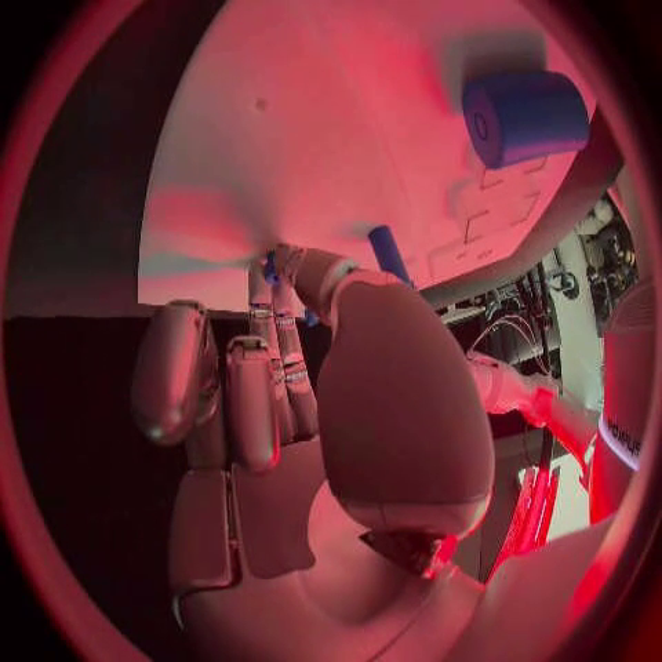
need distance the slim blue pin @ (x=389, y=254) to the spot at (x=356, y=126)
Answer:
Straight line: 2.5 inches.
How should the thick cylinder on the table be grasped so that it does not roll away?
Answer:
Close the fingers evenly on opposite sides of its curved surface before lifting it.
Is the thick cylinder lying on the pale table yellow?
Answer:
No, it is blue.
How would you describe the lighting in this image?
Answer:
A strong red light tints most of the scene, while the edges of the view fall into deep shadow.
